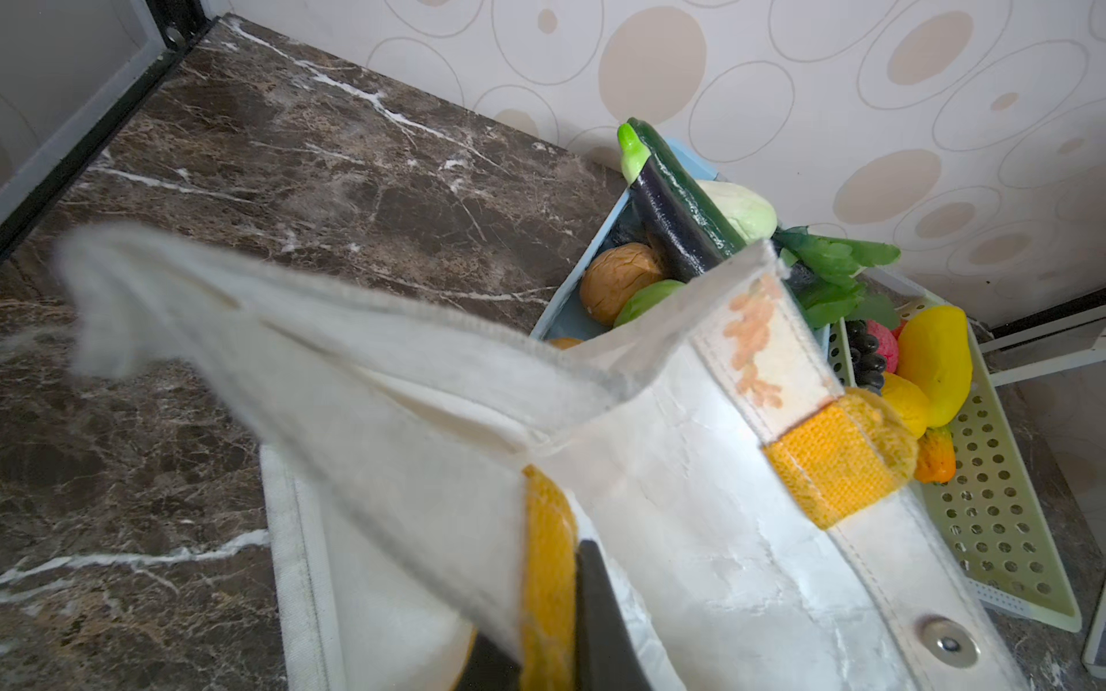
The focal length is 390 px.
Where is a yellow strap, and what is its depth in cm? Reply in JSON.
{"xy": [847, 456], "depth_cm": 13.1}
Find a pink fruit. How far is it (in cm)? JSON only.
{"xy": [885, 339], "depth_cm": 39.5}
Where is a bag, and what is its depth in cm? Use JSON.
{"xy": [777, 521], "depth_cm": 14.5}
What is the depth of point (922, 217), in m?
0.508
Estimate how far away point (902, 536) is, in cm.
13.7
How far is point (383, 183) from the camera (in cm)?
34.2
